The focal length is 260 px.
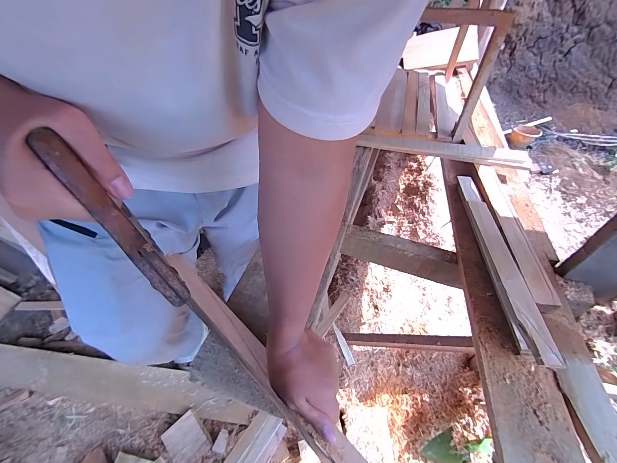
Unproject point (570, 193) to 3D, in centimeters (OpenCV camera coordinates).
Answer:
(202.5, -29.3, 203.4)

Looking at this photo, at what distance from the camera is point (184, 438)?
755 millimetres

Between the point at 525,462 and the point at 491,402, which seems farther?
the point at 491,402

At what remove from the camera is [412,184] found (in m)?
1.226

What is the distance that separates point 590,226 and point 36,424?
9.740ft

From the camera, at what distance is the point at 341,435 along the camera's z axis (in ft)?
1.081

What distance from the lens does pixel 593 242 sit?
1.400ft

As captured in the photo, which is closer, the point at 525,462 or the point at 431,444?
the point at 525,462

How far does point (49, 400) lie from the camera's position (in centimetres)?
88.6

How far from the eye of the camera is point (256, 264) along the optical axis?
1.642 feet

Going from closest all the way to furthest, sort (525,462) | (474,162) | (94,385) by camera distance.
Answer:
(525,462) → (474,162) → (94,385)

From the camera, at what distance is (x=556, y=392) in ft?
1.156

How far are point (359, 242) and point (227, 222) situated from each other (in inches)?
11.15

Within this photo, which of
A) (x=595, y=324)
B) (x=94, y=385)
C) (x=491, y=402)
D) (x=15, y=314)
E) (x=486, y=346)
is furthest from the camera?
(x=15, y=314)

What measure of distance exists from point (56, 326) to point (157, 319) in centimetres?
101.1

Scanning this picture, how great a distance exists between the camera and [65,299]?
37.4 cm

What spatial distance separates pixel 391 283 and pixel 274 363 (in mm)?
749

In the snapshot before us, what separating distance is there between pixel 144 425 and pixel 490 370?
38.43 inches

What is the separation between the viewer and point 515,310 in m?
0.396

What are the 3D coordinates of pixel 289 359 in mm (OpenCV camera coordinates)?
(-24, 165, 338)

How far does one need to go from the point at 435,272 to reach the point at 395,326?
413mm

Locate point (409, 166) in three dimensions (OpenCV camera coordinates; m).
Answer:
(0.507, -0.327, 1.321)

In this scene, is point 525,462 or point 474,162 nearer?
point 525,462
